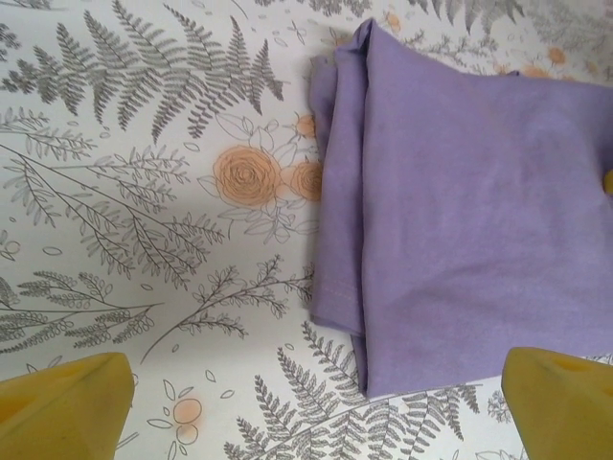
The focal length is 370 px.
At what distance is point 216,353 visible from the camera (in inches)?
7.40

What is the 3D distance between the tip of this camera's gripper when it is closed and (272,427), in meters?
0.113

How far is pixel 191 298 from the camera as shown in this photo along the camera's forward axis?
19.2cm

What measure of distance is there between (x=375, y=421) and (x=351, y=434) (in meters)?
0.016

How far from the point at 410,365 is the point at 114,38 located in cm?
26.2

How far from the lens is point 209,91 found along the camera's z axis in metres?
0.233

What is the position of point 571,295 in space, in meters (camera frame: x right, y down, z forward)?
(0.184, 0.046, 0.259)

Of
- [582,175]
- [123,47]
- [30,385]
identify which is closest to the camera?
[30,385]

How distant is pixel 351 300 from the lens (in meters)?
0.211

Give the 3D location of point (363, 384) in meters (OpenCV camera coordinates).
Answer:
(0.030, 0.085, 0.205)

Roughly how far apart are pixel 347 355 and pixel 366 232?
0.230ft

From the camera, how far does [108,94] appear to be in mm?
213

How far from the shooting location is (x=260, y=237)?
0.214 metres

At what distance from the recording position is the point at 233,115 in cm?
23.3

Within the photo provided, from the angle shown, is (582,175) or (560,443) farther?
(582,175)

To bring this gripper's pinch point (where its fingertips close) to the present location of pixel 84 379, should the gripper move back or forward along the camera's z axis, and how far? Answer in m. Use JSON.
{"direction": "back", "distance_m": 0.017}

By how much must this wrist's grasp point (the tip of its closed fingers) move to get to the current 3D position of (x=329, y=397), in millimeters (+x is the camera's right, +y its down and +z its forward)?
(9, 54, 104)

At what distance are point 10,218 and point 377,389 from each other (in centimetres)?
20.6

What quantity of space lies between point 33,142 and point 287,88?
0.151 metres

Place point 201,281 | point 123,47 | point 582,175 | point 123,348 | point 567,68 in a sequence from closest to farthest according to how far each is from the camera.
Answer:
point 123,348 < point 201,281 < point 123,47 < point 582,175 < point 567,68

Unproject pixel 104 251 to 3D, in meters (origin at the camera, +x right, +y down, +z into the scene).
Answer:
(-0.103, 0.011, 0.187)

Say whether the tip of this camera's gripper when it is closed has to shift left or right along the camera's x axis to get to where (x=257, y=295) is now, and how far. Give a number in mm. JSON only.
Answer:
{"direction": "left", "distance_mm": 30}

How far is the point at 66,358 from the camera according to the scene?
0.551ft

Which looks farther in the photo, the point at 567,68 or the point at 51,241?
the point at 567,68

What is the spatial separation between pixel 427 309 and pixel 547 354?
14.5 centimetres

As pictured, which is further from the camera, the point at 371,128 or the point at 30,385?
the point at 371,128

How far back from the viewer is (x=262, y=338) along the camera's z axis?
0.197 metres
